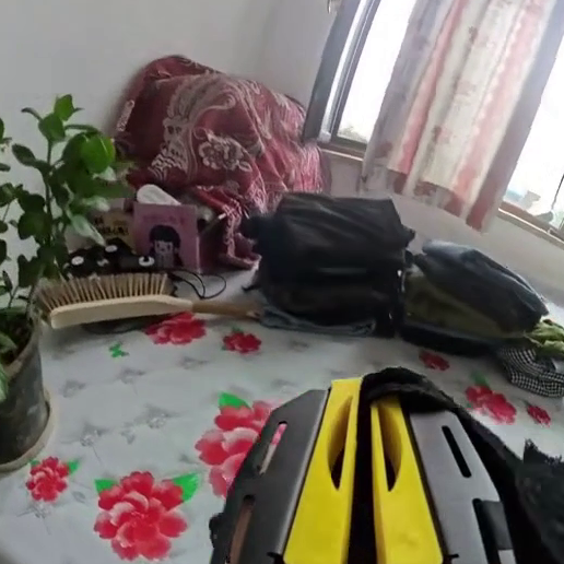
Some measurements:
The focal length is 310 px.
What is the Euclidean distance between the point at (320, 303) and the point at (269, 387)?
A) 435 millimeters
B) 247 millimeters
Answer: B)
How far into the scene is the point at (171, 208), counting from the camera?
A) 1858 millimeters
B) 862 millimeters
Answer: B)
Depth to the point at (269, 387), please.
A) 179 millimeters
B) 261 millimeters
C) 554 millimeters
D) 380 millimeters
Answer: C)
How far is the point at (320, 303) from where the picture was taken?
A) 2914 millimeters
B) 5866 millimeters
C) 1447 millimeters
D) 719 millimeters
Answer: D)
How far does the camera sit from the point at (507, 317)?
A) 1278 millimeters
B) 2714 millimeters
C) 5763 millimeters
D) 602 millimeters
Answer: D)
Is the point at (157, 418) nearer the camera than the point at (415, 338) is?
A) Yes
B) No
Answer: A)
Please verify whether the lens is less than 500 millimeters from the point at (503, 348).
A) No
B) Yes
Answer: A)
